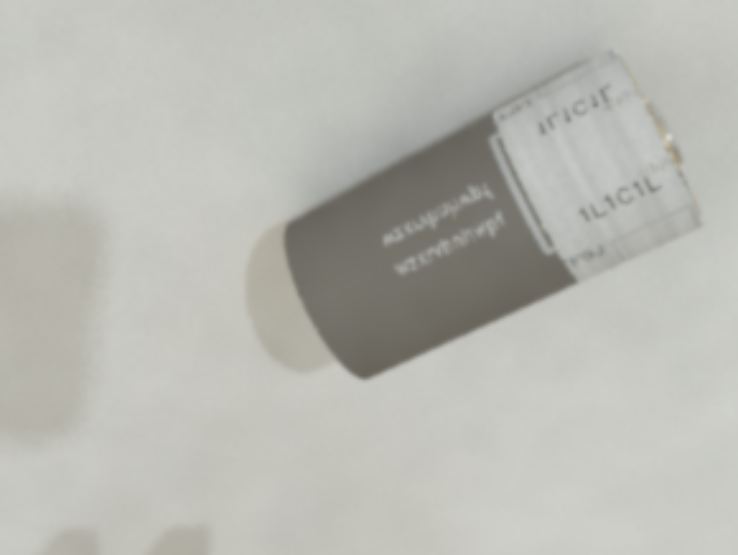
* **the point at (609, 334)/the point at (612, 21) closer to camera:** point at (612, 21)
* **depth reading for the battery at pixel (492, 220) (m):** 0.146
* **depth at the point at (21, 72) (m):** 0.150
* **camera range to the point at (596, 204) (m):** 0.144
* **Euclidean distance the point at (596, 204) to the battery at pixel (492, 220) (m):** 0.013
